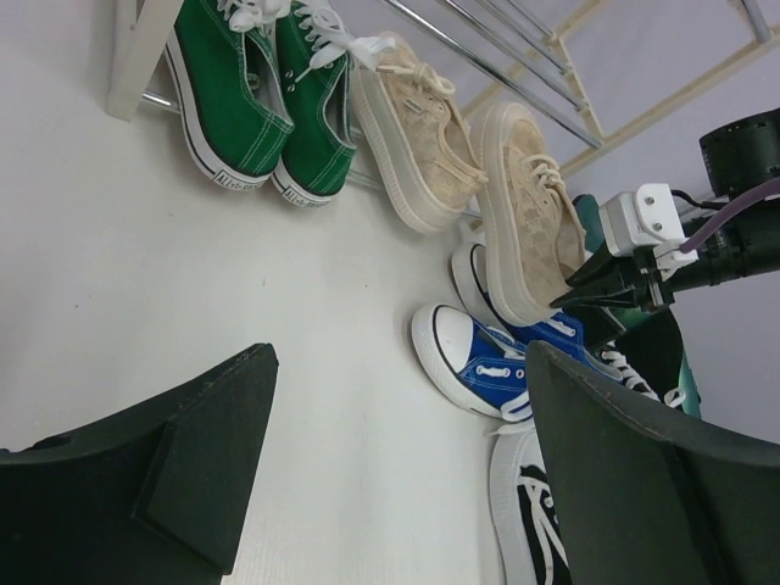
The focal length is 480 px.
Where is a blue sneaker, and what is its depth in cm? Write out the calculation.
Position in the image: (469, 358)
Edge pixels: (454, 404), (490, 328)
Apparent size = sqrt((490 - 454)**2 + (404 - 328)**2) = 84 px
Physical size ~ 8.5 cm
Distance = focal length * physical size / apparent size = 480 * 8.5 / 84 = 48.6 cm
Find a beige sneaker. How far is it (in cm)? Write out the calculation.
Position in the image: (412, 127)
Edge pixels: (371, 148), (458, 113)
Apparent size = sqrt((458 - 371)**2 + (148 - 113)**2) = 94 px
Physical size ~ 9.7 cm
Distance = focal length * physical size / apparent size = 480 * 9.7 / 94 = 49.5 cm
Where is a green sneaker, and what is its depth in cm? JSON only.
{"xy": [221, 57], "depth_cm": 34.5}
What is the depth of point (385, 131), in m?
0.483
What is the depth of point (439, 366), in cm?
45.1
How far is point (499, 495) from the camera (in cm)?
44.9
